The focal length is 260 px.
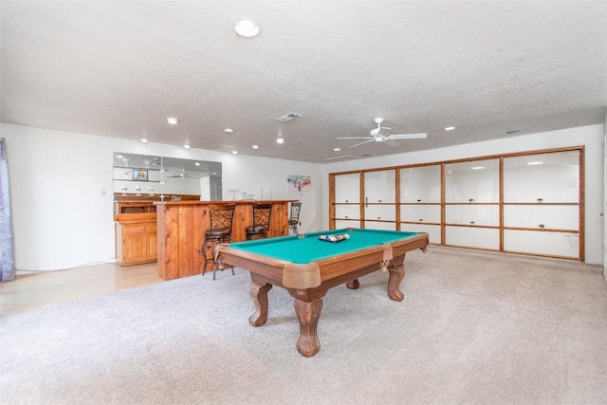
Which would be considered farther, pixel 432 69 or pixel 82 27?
pixel 432 69

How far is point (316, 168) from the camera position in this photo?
8.95 metres

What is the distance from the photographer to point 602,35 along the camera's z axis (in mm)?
1999

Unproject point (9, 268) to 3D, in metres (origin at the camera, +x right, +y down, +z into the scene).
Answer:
(-4.54, 1.02, 3.99)

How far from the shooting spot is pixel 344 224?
28.5 ft

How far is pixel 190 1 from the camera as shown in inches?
64.1

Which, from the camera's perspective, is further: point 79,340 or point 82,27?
point 79,340

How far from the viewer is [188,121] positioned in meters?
4.11

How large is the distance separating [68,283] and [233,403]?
3.78 meters

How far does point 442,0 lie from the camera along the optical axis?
5.41 feet

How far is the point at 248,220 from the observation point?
4945 mm

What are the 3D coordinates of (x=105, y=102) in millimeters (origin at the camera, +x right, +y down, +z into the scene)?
(-2497, -1257, 3268)

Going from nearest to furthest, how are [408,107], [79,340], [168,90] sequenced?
[79,340] < [168,90] < [408,107]

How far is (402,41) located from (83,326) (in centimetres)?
384

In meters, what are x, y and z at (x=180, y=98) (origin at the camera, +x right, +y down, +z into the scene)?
(-1.50, -1.27, 3.16)

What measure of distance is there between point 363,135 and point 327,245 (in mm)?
3036

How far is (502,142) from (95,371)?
723cm

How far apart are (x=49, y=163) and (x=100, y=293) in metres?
2.78

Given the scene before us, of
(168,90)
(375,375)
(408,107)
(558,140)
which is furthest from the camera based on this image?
(558,140)

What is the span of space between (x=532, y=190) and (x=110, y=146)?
8.49 meters

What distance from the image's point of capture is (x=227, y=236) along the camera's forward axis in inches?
167

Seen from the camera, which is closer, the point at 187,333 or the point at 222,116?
the point at 187,333

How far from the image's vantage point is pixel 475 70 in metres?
2.56
